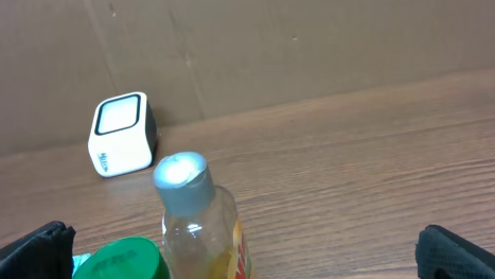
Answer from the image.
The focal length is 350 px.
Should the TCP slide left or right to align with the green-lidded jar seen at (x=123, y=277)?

Left.

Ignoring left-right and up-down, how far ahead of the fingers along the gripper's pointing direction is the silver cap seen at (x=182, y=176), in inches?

3.2 in.

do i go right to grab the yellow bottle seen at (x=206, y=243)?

No.

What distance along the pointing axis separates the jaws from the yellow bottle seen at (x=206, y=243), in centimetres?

7.4 cm.

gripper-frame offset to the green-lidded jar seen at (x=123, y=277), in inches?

Left: 3.5 in; down: 5.0 in; forward: 3.7 in.

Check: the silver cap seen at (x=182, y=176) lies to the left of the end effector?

Yes.

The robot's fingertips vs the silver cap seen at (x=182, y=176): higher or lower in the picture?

Lower.

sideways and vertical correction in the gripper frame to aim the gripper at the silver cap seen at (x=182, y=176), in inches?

Left: 1.5 in; down: 1.4 in.

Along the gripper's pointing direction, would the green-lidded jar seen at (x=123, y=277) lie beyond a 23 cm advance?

No.

